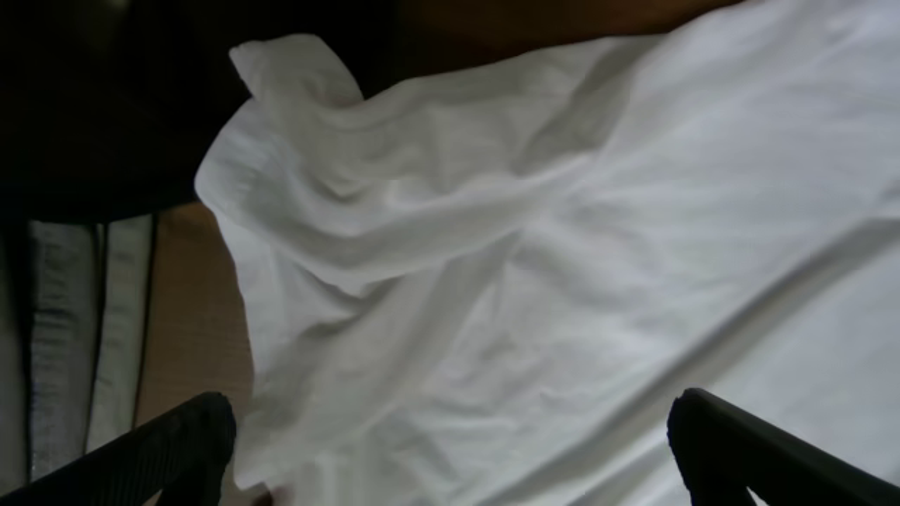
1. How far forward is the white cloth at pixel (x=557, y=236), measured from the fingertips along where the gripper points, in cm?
Still 13.6 cm.
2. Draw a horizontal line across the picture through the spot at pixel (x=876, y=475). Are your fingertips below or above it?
In the picture, the fingertips are above the spot at pixel (x=876, y=475).
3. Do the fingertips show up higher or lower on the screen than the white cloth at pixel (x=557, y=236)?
The fingertips are lower in the camera image.
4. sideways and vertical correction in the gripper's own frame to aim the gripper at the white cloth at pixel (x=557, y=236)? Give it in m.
Shift 0.052 m to the right and 0.020 m down.
